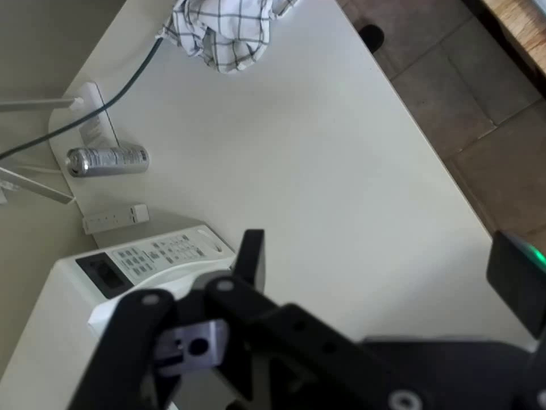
Along the camera's viewing axis, the spot at (x=436, y=26) is 1.205 m out.
Relative to the camera, the spot at (x=420, y=371) sits at a depth of 0.086 m.
Given the spot at (x=372, y=35) and the spot at (x=264, y=355), the farther one from the lens is the spot at (x=372, y=35).
As far as I can tell, the spot at (x=28, y=114) is 1.194 m from the camera.
The picture puts the spot at (x=373, y=33) at a depth of 1.283 m.
